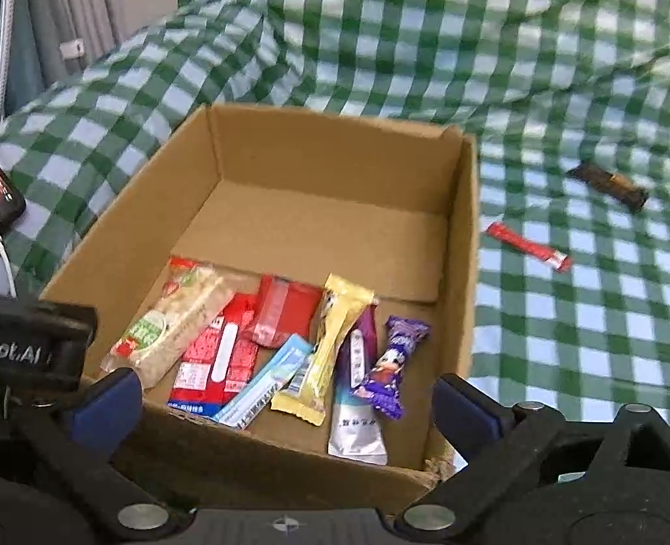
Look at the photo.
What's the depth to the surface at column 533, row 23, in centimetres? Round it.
About 59 centimetres from the camera.

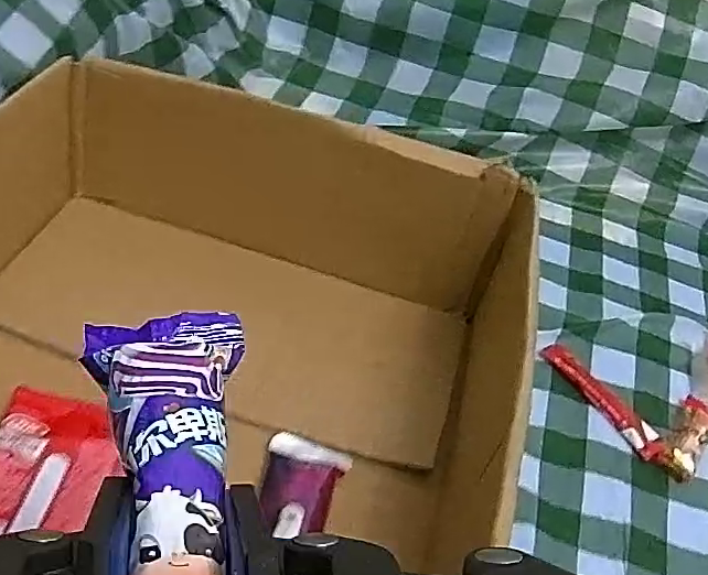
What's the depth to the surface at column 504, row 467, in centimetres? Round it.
About 28 centimetres from the camera.

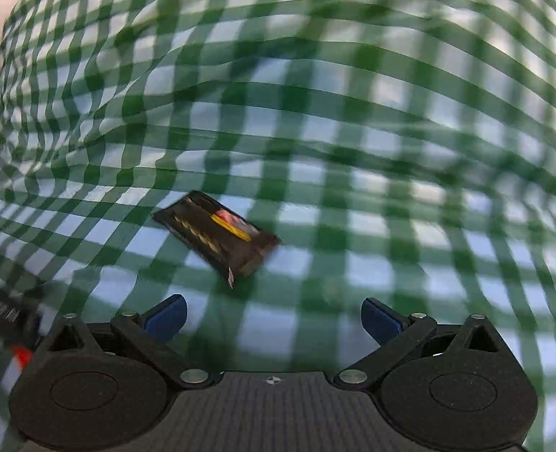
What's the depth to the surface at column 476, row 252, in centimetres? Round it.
About 20 centimetres from the camera.

